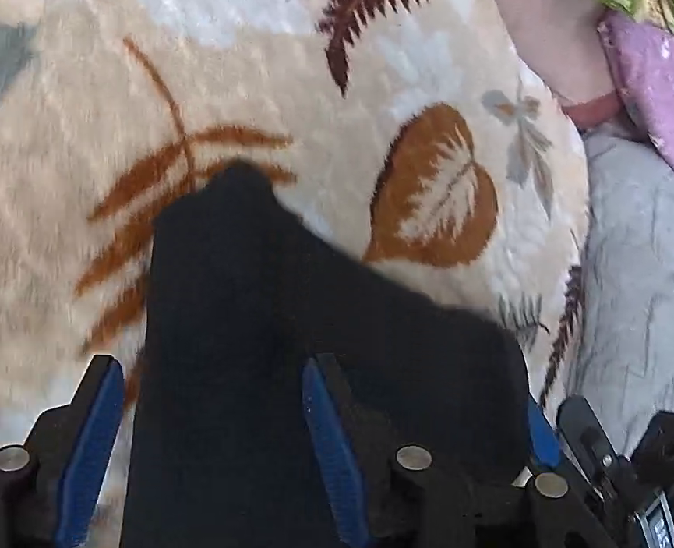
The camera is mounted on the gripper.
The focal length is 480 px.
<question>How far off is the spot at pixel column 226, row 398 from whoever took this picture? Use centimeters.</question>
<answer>Maybe 16.5 centimeters.</answer>
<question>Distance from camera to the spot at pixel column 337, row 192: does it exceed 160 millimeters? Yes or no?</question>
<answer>yes</answer>
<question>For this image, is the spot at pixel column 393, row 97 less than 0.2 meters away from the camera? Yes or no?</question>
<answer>no</answer>
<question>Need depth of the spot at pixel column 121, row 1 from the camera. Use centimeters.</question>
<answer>It's roughly 14.1 centimeters from the lens.</answer>
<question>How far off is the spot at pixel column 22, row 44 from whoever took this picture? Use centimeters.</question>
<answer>Roughly 11.6 centimeters from the viewpoint.</answer>
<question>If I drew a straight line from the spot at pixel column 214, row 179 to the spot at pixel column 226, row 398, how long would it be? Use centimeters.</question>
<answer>The distance is about 8.1 centimeters.</answer>
